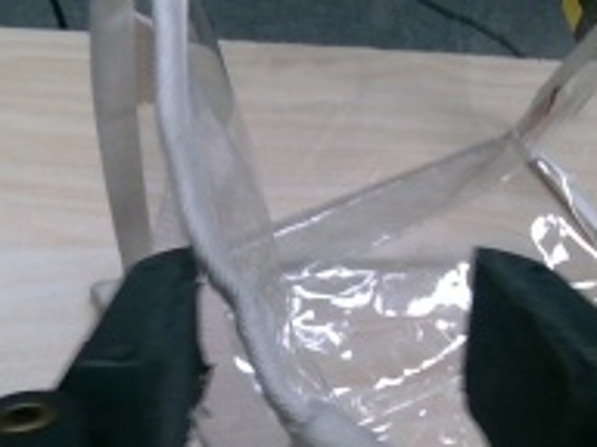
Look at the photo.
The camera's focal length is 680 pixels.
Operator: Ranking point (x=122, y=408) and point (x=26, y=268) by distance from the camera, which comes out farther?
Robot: Point (x=26, y=268)
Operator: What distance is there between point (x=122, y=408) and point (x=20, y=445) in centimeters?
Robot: 1.2 centimeters
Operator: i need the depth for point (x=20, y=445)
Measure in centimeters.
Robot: 6.4 centimeters
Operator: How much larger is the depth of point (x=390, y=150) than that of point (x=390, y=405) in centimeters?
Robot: 7.1 centimeters
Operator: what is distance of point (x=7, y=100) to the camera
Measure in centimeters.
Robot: 30.7 centimeters
